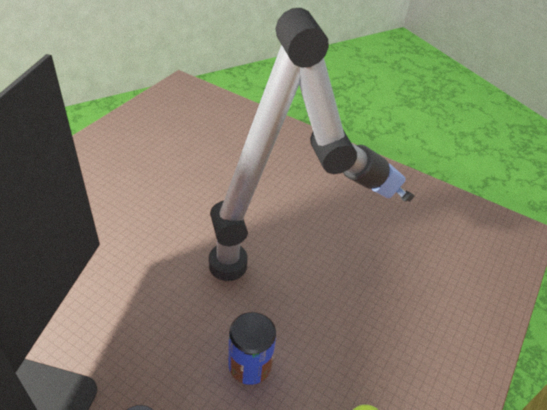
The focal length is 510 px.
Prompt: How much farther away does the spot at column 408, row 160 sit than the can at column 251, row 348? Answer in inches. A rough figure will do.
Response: 72 inches more distance.

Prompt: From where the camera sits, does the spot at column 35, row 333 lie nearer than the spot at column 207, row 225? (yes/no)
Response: Yes

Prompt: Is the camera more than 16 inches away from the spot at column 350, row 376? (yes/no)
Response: Yes

